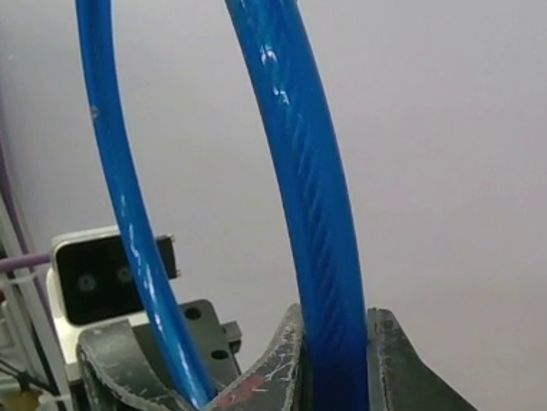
Range to the spot at pixel x=418, y=259 in cm? No need to be exact. 60 cm.
Camera-wise, the spot at pixel x=58, y=257 or the spot at pixel x=417, y=183, which is closer? The spot at pixel x=58, y=257.
For this image, determine the depth of the spot at pixel x=336, y=217. [cm] No need to be exact. 11 cm.
How far away from the viewer does the spot at pixel x=392, y=62 sit in cm? No need to be exact. 55 cm.
If I'm looking through this camera, how far away is the spot at pixel x=468, y=118 in cm? No need to be exact. 55 cm.
Need depth of the spot at pixel x=536, y=160 from the camera. [cm] No need to be exact. 55 cm.
